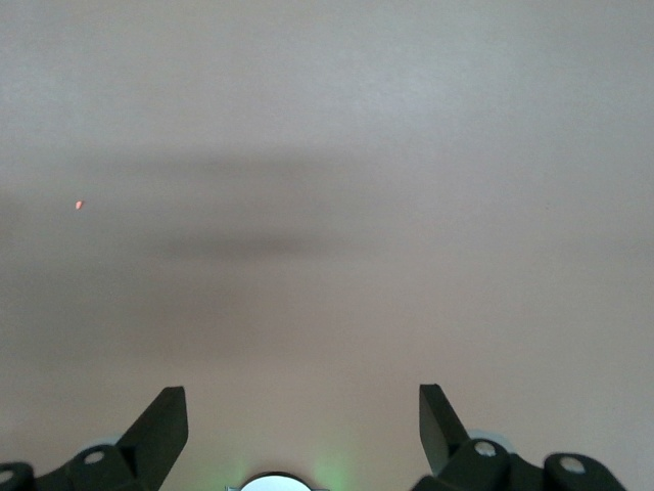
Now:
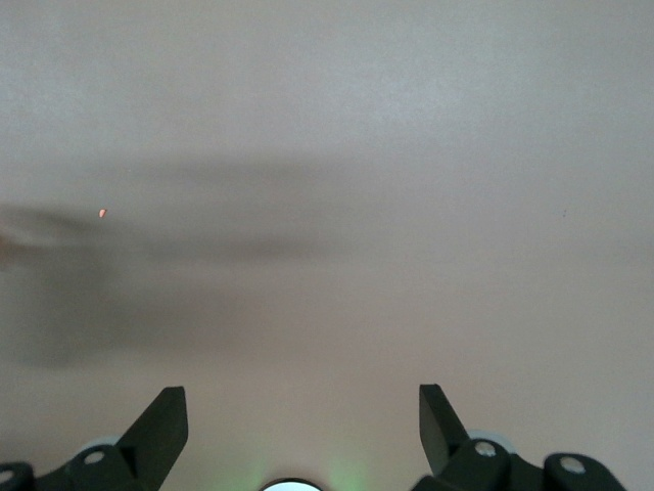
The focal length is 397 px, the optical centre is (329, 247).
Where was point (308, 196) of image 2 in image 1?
[288, 188]
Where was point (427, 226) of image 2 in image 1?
[409, 219]
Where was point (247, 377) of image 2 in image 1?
[229, 372]
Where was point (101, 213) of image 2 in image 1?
[78, 205]
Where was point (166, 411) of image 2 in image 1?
on the gripper
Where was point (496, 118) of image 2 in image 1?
[478, 108]
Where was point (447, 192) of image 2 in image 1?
[428, 184]
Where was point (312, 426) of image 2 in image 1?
[295, 420]
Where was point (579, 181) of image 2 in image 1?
[562, 173]
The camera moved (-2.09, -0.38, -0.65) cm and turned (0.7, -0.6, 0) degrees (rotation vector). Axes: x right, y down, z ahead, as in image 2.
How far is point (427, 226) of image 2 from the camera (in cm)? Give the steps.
Same point in image 1: (409, 219)
Lens distortion: small
With the camera's turn undone = (409, 219) rotated by (-0.7, 0.6, 0) degrees = (413, 224)
Shift in x = 413 - 427 = -14 px
Pixels from centre = 413 - 329 = 84 px
Depth = (focal length × move right - pixels from centre × move ahead) / shift = (397 × (-2.09) - 84 × (-0.65)) / (-14) = (-829.73 - (-54.6)) / (-14) = -775.13 / (-14) = 55.4 cm
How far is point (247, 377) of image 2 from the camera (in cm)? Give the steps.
Same point in image 1: (229, 372)
Lens distortion: small
With the camera's turn undone = (229, 372) rotated by (-0.7, 0.6, 0) degrees = (233, 377)
Shift in x = 233 - 247 = -14 px
Pixels from centre = 233 - 329 = -96 px
Depth = (focal length × move right - pixels from centre × move ahead) / shift = (397 × (-2.09) - (-96) × (-0.65)) / (-14) = (-829.73 - 62.4) / (-14) = -892.13 / (-14) = 63.7 cm
